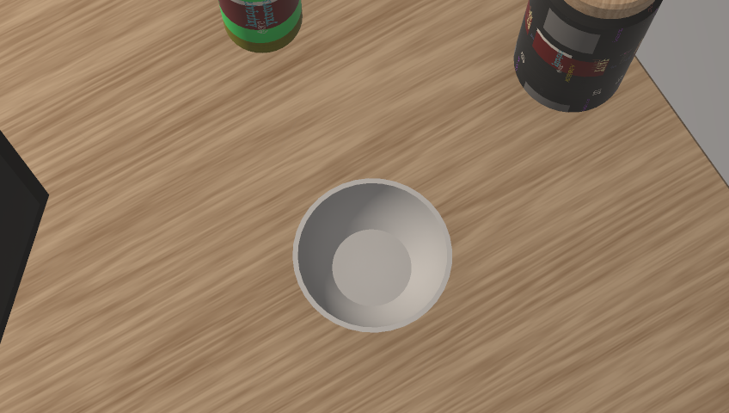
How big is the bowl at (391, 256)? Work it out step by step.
Actual size: about 9.1 cm
Edges: (293, 250), (451, 260)
Apparent size = sqrt((451 - 293)^2 + (260 - 250)^2) = 158 px
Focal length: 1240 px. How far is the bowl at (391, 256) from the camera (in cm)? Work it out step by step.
Depth = focal length * actual size / apparent size = 1240 * 9.1 / 158 = 71.4 cm
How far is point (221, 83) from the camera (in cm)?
78.2
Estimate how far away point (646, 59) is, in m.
1.52
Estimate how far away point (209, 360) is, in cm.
72.9
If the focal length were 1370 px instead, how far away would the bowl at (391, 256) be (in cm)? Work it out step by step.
Depth = focal length * actual size / apparent size = 1370 * 9.1 / 158 = 78.9 cm
